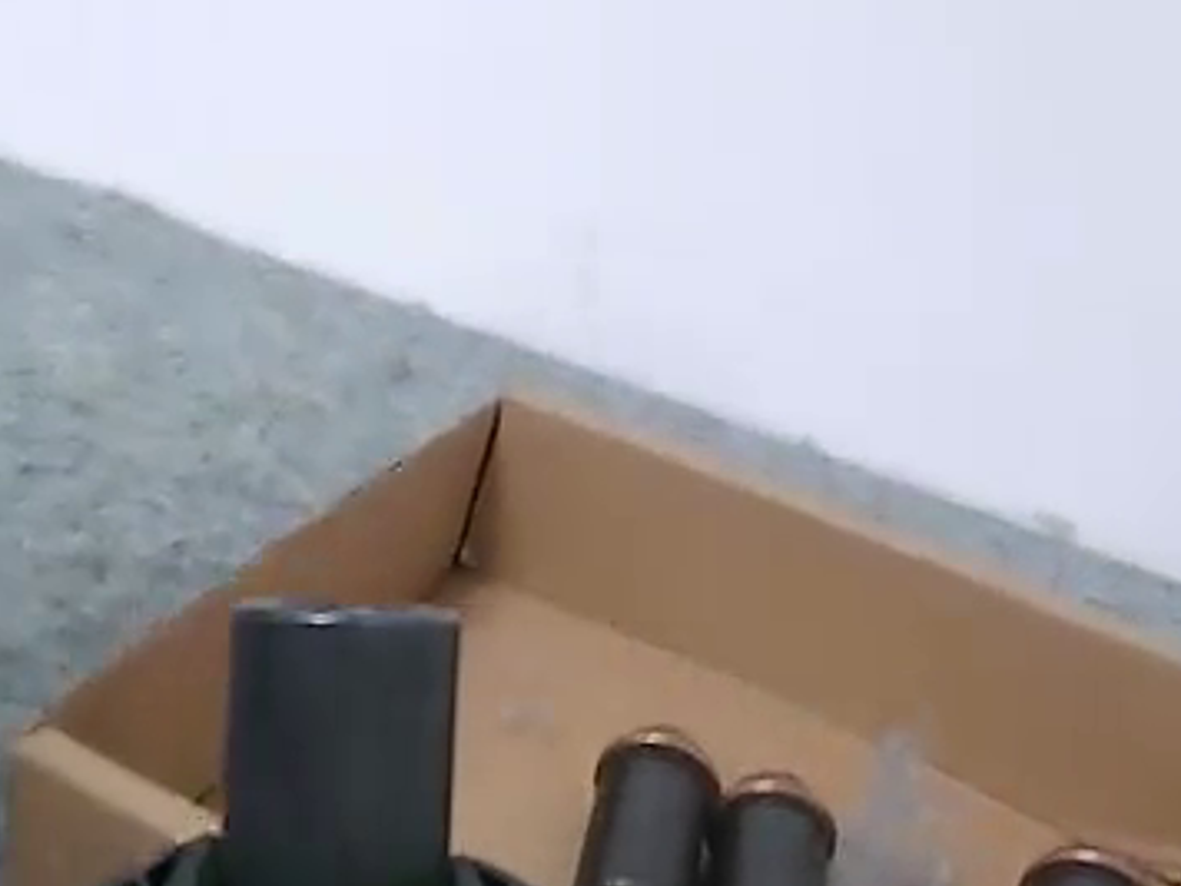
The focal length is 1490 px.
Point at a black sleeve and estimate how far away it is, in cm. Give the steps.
Pixel: (340, 827)
Endpoints: (224, 838), (449, 842)
Size in pixels = √((449 − 224)² + (842 − 838)²) = 225 px
Real size ≈ 1.8 cm
Depth = focal length × real size ÷ size in pixels = 1490 × 1.8 ÷ 225 = 11.9 cm
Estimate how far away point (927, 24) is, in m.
0.38
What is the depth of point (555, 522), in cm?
29.6
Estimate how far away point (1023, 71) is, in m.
0.37
